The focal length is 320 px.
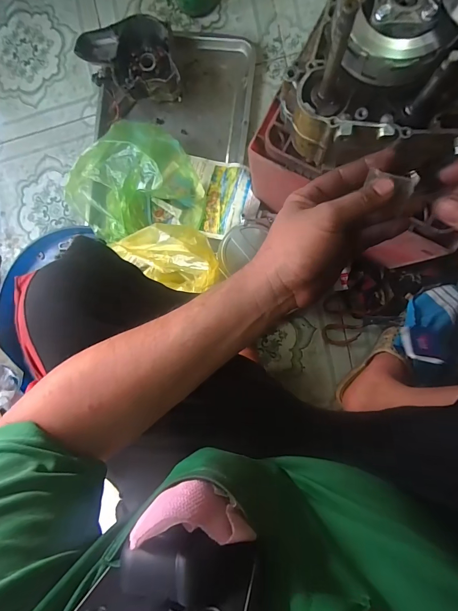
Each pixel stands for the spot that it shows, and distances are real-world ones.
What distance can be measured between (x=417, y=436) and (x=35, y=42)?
110.1 cm

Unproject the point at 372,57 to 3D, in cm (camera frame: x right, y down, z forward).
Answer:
(13.1, -22.6, 29.0)

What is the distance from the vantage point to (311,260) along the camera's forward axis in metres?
0.24

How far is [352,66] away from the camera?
0.31 meters

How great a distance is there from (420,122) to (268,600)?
0.43 m

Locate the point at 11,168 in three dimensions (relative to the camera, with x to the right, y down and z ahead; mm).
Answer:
(-534, -335, 779)

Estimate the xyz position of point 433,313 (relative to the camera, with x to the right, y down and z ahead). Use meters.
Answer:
(0.378, 0.014, 0.585)

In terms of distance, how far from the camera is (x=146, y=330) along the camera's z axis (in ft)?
0.86

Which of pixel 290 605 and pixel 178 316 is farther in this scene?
pixel 178 316

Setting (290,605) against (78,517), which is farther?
(78,517)

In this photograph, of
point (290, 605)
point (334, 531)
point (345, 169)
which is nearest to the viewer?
point (290, 605)

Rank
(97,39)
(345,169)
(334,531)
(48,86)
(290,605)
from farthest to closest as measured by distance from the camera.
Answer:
(48,86) → (97,39) → (345,169) → (334,531) → (290,605)

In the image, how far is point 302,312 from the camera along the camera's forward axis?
69.5 cm

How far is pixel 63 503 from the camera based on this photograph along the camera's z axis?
208mm

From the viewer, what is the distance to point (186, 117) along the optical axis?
729mm

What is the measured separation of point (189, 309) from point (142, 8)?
85.6 cm

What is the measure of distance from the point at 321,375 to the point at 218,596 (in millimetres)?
586

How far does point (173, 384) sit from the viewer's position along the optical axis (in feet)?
0.88

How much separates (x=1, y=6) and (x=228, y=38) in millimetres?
577

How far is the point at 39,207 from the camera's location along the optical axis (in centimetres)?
77.1

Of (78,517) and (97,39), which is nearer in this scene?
(78,517)

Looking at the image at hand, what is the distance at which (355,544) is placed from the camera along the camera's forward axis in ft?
0.68

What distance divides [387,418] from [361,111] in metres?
0.33
